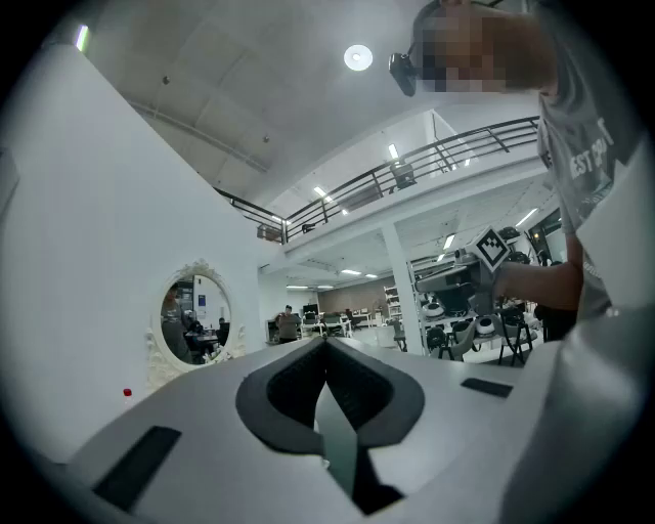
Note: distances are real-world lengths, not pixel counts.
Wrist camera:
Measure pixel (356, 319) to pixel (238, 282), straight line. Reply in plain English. roughly 5.51 m
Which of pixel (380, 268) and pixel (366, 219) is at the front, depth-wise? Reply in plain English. Closer: pixel (366, 219)
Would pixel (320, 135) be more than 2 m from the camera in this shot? Yes.
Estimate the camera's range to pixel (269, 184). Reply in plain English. Estimated at 4.48 m.
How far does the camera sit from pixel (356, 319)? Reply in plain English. I'd estimate 5.80 m.
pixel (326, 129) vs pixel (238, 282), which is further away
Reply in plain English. The more distant is pixel (326, 129).
